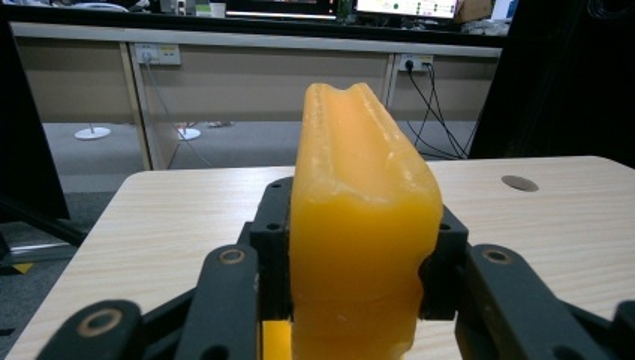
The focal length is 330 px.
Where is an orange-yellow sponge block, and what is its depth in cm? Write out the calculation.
Location: (367, 206)
Edges: (291, 222), (439, 222)
Size in pixels = 439 - 291 = 148 px
Physical size ≈ 3.1 cm
Distance from the camera = focal length * physical size / size in pixels = 330 * 3.1 / 148 = 6.9 cm
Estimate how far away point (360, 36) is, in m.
1.32
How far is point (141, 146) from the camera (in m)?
1.53
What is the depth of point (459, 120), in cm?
191.0
